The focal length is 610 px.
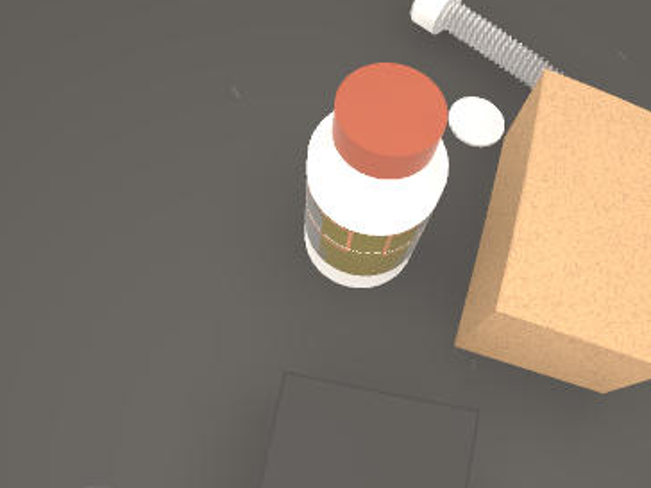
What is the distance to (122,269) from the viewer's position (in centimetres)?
23.4

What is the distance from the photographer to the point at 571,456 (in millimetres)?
214

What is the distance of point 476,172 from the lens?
0.26 metres

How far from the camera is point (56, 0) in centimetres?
28.5

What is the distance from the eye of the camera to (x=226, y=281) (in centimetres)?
23.4

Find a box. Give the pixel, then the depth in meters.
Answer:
[583,240], 0.188 meters

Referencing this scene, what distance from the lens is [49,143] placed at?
0.25 m

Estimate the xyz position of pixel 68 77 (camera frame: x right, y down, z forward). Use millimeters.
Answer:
(-121, -81, 267)

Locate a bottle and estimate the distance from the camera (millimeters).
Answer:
(374, 174), 163 millimeters

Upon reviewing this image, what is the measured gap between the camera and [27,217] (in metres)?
0.24

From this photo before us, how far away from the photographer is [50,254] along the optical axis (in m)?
0.23

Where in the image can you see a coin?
(476,122)

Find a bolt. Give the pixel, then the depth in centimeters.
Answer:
(449, 15), 26.6 centimeters
